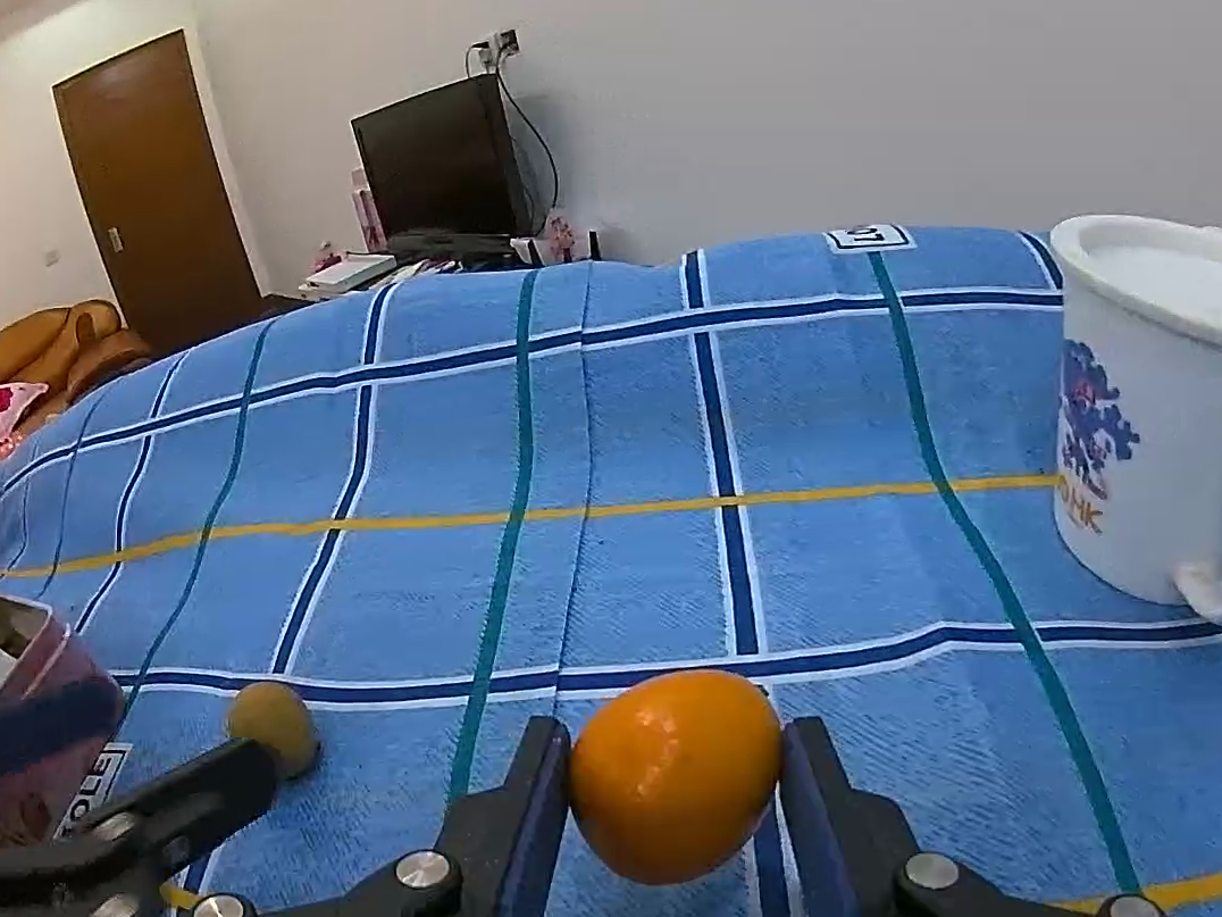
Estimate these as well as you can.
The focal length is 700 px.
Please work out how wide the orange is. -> 3.7 cm
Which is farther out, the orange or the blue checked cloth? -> the blue checked cloth
